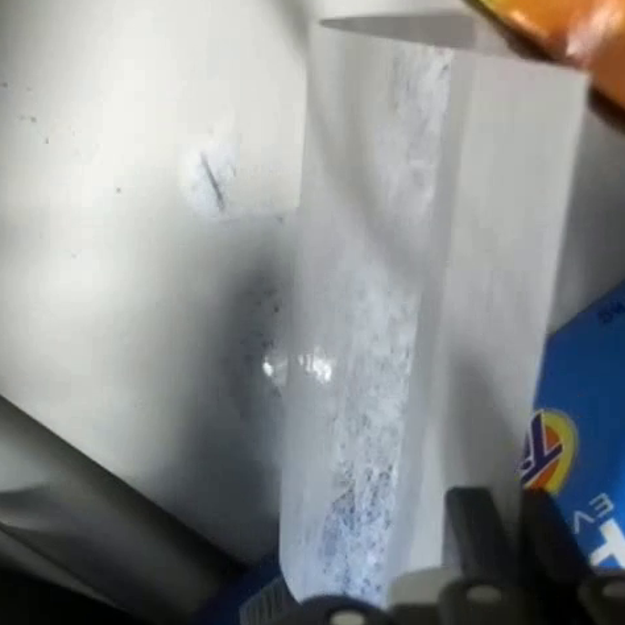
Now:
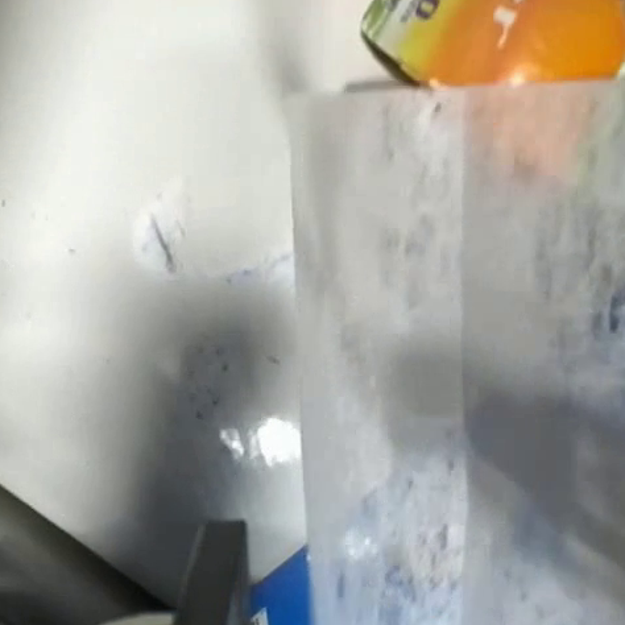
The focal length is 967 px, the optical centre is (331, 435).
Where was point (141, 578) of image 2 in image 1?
[188, 518]
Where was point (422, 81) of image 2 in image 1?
[500, 11]
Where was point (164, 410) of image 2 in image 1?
[212, 353]
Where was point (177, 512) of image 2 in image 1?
[226, 454]
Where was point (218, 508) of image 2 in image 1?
[266, 450]
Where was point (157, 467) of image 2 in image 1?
[204, 410]
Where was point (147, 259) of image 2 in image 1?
[196, 198]
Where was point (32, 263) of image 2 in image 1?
[77, 202]
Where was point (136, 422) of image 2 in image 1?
[183, 365]
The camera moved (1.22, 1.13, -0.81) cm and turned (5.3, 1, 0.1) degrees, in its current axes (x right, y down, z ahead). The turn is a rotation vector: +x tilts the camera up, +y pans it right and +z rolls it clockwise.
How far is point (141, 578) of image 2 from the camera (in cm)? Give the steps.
In image 1: (188, 518)
Lens distortion: small
Without the rotation = (188, 518) rotated by (-5.3, -1, -0.1) degrees = (169, 610)
Parallax in y = 610 - 578 = 32 px
Pixels from centre = 610 - 435 = 175 px
Depth = (focal length * move down - pixels from centre * move ahead) / parallax = (967 * 1.13 - 175 * (-0.81)) / 32 = (1092.71 - (-141.75)) / 32 = 1234.46 / 32 = 38.6 cm
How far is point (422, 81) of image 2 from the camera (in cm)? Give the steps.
In image 1: (500, 11)
Lens distortion: small
Without the rotation = (500, 11) rotated by (-5.3, -1, -0.1) degrees = (476, 115)
Parallax in x = 476 - 422 = 54 px
Pixels from centre = 476 - 331 = 145 px
Depth = (focal length * move right - pixels from centre * move ahead) / parallax = (967 * 1.22 - 145 * (-0.81)) / 54 = (1179.74 - (-117.45)) / 54 = 1297.19 / 54 = 24.0 cm
